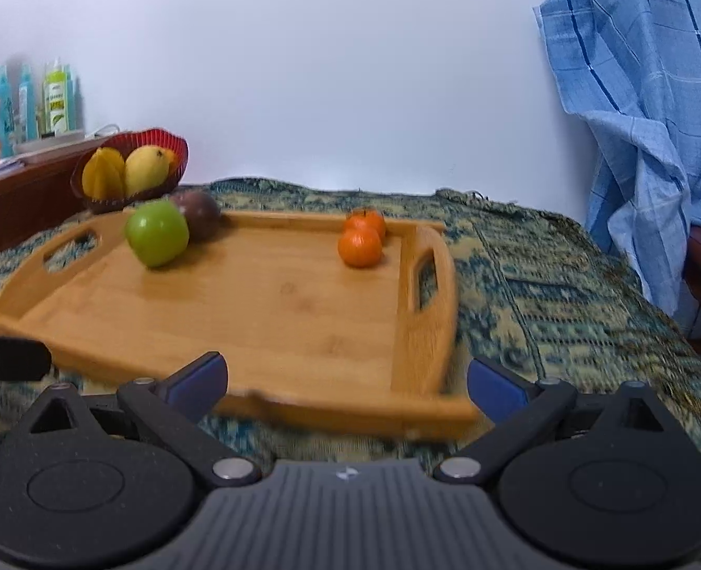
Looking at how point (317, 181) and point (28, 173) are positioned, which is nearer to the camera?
point (28, 173)

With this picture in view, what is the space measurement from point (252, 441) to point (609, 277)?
38.5cm

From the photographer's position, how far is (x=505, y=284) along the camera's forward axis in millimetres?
321

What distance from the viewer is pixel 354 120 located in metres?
0.677

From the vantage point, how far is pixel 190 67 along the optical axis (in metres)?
0.670

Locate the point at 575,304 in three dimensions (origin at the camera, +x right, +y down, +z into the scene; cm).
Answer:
(19.5, 2.0, 29.8)

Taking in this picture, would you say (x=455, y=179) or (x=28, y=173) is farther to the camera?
(x=455, y=179)

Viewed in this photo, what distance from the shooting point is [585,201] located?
66.7 centimetres

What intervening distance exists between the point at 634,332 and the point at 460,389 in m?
0.186

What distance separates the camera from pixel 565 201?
67.3 cm

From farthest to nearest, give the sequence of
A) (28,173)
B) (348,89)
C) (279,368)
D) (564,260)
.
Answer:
(348,89) > (28,173) > (564,260) > (279,368)

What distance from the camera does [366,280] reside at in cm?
30.6

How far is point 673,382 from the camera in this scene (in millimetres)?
206

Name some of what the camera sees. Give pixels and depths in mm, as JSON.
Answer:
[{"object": "red bowl", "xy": [131, 167], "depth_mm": 509}, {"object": "dark purple fruit", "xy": [199, 212], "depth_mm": 355}, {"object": "wooden tray", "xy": [270, 306], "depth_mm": 272}, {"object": "green apple", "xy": [156, 234], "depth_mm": 293}]

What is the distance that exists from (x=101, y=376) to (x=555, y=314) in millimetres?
327

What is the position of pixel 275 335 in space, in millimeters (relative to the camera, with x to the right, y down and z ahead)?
(-48, 32, 243)

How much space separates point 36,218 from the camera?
50.2 centimetres

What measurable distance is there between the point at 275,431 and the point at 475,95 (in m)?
0.657
